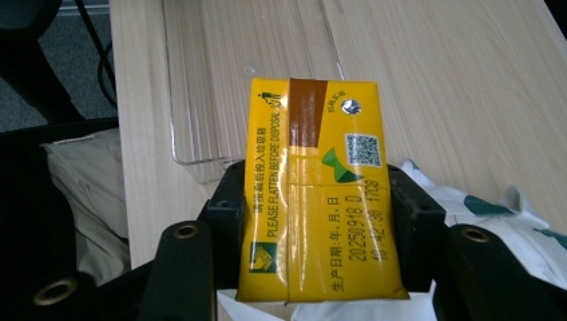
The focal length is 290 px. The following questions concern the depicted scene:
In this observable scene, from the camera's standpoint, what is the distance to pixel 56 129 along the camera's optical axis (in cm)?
48.7

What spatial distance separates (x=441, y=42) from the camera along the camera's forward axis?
389 millimetres

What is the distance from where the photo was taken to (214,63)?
34.6cm

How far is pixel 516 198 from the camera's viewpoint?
25.6 cm

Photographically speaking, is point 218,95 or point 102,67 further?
point 102,67

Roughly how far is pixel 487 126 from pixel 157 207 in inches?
15.46

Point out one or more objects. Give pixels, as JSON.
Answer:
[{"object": "yellow drink carton", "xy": [318, 186]}]

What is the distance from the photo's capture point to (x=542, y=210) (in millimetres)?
328

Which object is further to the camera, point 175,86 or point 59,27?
point 59,27

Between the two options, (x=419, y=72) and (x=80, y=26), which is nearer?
(x=419, y=72)

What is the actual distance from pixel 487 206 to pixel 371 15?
28.0 centimetres

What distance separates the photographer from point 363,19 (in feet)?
1.270

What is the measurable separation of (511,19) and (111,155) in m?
0.588

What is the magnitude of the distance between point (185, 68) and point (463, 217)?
32.4 centimetres

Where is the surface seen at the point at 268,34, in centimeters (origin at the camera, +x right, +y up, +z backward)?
(-1.9, 15.9, -36.5)

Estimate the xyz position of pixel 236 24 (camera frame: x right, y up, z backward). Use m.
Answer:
(-0.059, 0.171, -0.365)

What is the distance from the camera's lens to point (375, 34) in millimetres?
382

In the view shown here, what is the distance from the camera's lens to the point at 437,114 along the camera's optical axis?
1.160 ft
